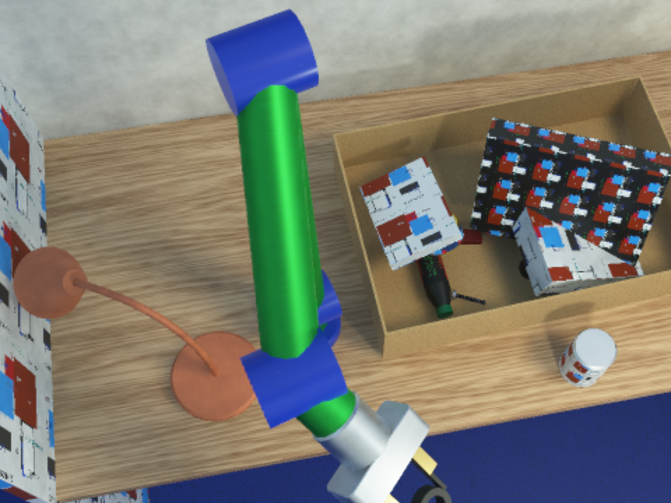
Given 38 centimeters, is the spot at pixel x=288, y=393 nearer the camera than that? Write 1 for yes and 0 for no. 0
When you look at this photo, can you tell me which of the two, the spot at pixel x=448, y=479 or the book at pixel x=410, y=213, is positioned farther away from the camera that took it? spot at pixel x=448, y=479
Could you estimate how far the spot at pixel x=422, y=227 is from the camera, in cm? 148
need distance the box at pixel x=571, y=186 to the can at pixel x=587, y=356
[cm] 29
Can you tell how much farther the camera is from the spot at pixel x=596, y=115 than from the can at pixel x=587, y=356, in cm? 32
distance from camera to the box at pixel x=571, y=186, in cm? 142
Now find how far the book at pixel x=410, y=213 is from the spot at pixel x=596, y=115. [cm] 48
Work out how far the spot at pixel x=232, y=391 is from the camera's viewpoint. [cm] 146
